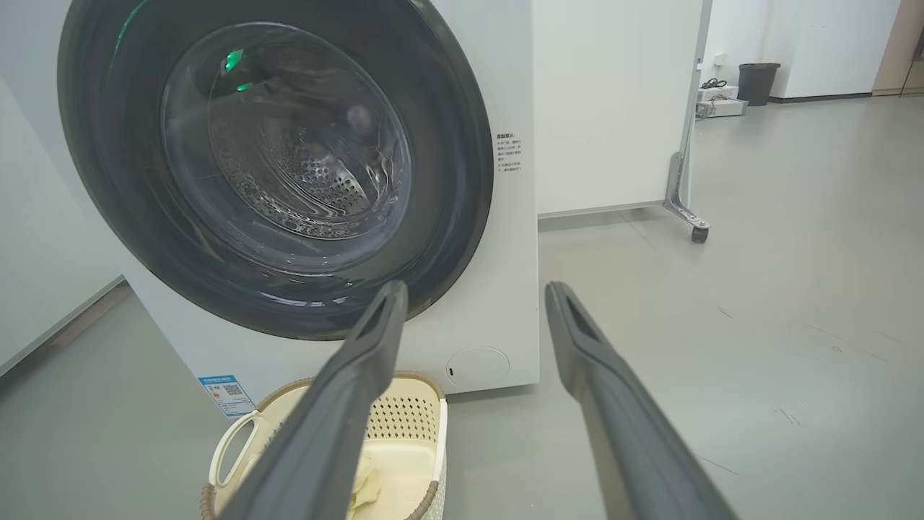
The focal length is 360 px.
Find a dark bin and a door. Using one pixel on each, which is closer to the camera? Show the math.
Dark bin: pixel (758, 83), depth ≈ 235.8 cm
Door: pixel (109, 180), depth ≈ 39.3 cm
Depths: 39.3 < 235.8
Answer: door
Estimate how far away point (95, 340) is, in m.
0.982
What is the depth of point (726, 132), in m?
2.005
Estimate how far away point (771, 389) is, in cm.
61.3
